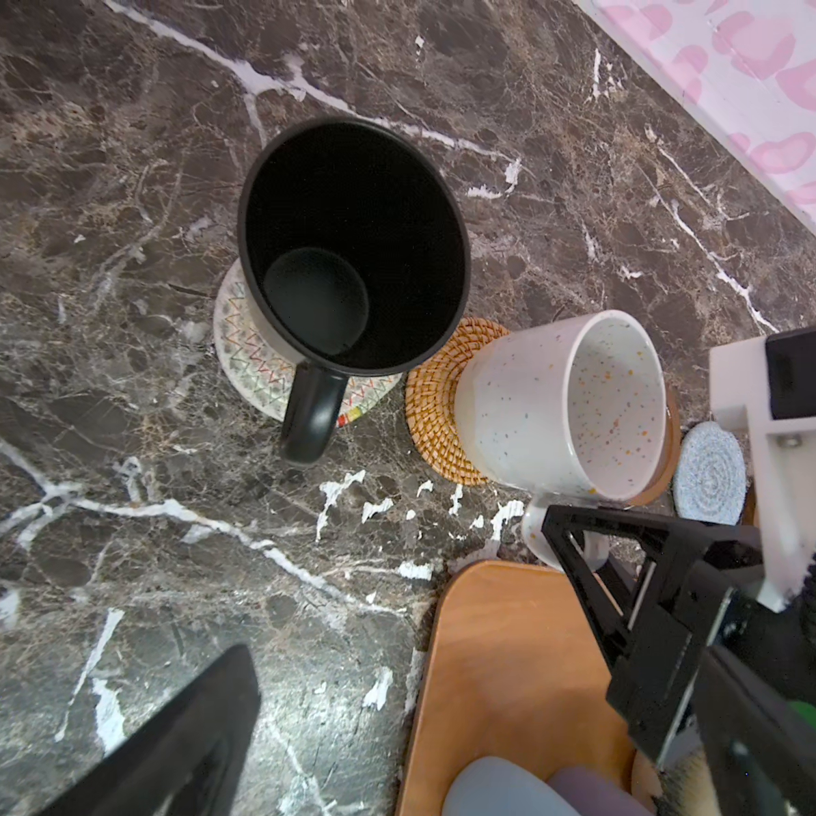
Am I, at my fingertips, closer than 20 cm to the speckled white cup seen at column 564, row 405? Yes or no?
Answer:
yes
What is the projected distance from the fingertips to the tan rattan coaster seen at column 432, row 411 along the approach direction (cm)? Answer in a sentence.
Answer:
The approach depth from the fingertips to the tan rattan coaster seen at column 432, row 411 is about 20.0 cm.
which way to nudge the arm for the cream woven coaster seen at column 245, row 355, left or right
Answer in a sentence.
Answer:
Relative to the end effector, the cream woven coaster seen at column 245, row 355 falls on the left.
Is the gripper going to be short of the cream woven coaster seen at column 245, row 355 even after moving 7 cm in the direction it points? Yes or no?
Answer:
yes
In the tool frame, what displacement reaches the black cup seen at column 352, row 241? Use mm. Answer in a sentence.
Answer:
In the end effector's own frame, reaching the black cup seen at column 352, row 241 takes a move of 63 mm to the left, 52 mm up and 191 mm forward.
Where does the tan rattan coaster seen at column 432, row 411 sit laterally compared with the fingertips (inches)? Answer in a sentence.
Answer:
Laterally, the tan rattan coaster seen at column 432, row 411 lies away from the gripper tips by 1.0 in to the left.
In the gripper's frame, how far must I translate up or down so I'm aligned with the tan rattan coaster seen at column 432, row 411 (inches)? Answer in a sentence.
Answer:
For the arm to point straight at the tan rattan coaster seen at column 432, row 411, its up/down shift in the gripper's frame is 1.8 in down.
